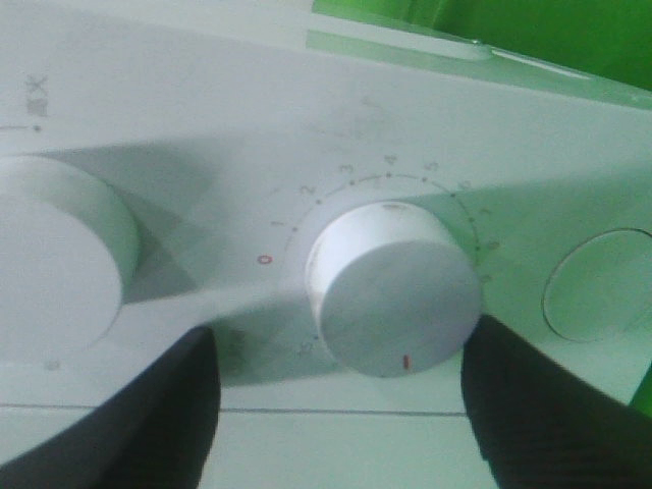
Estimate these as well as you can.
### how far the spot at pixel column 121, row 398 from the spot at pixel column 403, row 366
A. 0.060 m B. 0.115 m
A

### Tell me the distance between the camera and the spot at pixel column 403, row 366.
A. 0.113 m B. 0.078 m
A

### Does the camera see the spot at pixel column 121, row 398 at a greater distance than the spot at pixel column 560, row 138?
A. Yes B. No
B

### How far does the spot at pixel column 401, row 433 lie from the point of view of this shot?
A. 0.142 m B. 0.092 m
A

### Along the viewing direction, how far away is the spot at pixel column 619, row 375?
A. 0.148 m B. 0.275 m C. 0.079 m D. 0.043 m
A

